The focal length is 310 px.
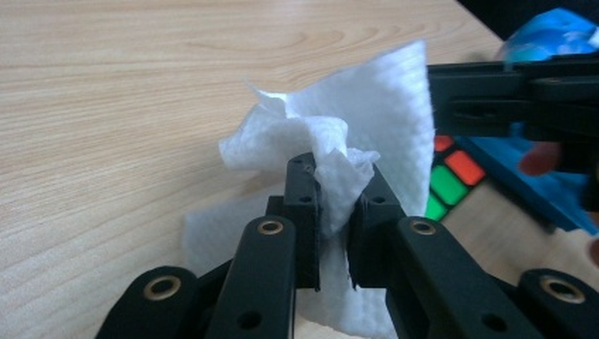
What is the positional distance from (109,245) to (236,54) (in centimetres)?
14.5

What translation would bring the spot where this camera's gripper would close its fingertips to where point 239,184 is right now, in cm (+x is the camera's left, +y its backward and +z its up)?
(4.0, -4.2, 0.0)

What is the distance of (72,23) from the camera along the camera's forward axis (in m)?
0.18

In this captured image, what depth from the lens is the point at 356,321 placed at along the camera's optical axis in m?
0.07

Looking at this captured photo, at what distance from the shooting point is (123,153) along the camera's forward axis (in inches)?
5.66

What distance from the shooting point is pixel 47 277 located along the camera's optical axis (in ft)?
0.36

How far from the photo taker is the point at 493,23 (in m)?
1.07

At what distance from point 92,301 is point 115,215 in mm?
34

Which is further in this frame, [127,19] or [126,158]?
[127,19]

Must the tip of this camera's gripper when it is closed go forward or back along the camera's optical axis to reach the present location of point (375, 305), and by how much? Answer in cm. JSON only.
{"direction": "back", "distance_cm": 3.7}

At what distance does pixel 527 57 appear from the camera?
0.22 meters

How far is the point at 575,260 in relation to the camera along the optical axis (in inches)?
8.29

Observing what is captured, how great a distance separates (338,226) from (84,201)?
0.11m

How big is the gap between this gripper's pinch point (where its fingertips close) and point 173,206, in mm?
72

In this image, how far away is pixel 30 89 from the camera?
0.478 ft

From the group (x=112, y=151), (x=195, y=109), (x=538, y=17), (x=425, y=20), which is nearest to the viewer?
(x=112, y=151)

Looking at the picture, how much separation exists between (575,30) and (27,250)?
15.97 inches

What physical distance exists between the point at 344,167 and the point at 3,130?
5.97 inches

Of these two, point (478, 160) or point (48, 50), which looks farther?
point (478, 160)

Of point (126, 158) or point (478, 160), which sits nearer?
point (126, 158)

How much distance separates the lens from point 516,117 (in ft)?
0.35

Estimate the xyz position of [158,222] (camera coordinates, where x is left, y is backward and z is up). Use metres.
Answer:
(0.061, -0.132, -0.023)

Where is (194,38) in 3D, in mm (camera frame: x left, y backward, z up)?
(71, -205, 88)

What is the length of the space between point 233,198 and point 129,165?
0.164 ft

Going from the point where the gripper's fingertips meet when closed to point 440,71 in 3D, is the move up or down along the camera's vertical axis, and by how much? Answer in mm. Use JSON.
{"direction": "up", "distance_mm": 51}

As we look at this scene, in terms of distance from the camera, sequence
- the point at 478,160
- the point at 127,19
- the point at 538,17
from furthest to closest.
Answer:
the point at 538,17 → the point at 478,160 → the point at 127,19

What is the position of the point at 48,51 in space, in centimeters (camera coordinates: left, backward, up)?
(13.3, -16.1, 6.3)
